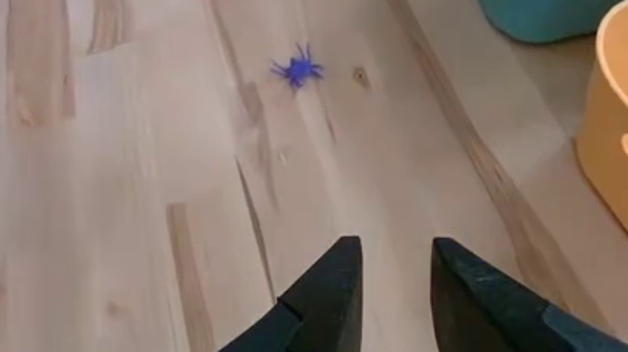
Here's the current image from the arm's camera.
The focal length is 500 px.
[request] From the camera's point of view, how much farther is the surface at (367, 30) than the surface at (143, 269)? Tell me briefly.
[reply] Around 2.0 inches, I think.
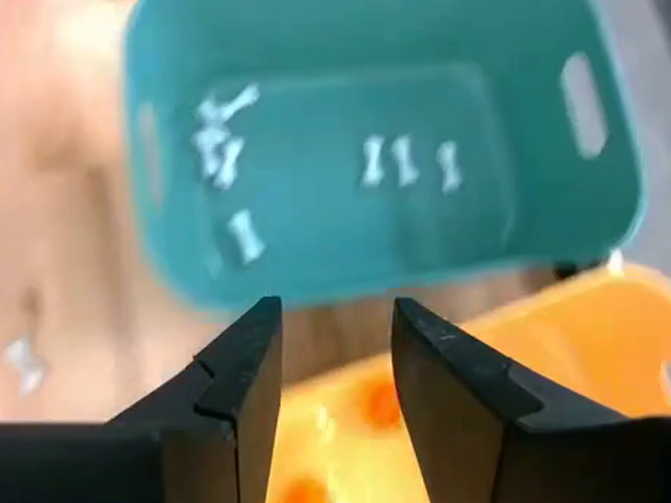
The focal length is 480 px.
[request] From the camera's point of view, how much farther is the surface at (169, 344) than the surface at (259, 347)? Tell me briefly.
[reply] Around 6.4 inches, I think.
